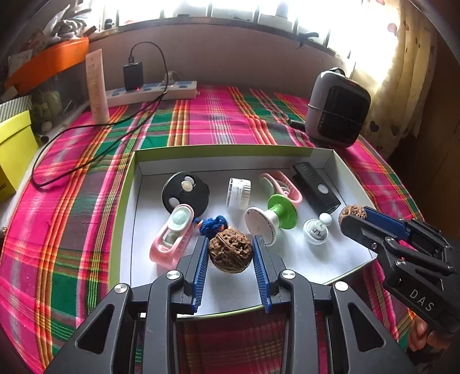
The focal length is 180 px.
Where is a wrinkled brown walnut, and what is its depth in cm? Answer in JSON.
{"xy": [230, 249], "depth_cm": 10.5}
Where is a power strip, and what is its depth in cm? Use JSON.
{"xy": [181, 90], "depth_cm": 32.0}
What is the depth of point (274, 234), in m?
0.122
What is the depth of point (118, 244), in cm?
10.0
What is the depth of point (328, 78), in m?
0.202
